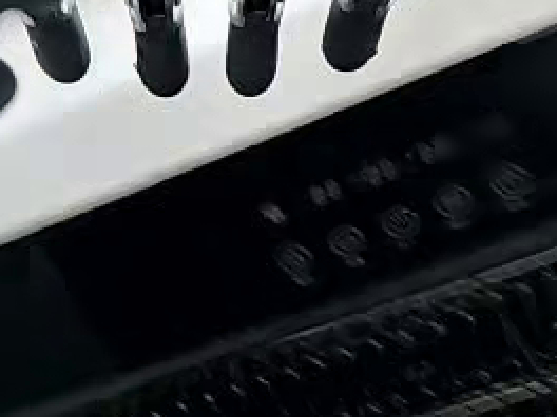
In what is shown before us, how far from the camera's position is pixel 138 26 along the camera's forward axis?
155 mm

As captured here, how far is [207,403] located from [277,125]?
23.5cm

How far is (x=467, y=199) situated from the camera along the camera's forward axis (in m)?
0.341

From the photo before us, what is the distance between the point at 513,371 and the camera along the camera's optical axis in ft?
1.480

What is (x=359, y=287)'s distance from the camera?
1.192ft

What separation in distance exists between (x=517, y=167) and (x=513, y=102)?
1.42 inches

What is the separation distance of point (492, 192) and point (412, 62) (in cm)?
10.7

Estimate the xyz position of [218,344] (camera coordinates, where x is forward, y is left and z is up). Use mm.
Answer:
(378, 35, -78)

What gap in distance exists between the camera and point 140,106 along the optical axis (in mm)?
266

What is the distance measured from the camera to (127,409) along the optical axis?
42.0cm

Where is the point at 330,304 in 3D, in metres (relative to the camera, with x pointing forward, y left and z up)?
(0.368, -0.027, -0.052)

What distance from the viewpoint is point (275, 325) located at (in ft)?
1.223

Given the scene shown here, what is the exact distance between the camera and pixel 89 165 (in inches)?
10.78

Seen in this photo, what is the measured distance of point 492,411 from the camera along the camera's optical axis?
460mm

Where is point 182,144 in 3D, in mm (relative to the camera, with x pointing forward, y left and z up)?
(272, 40, 26)
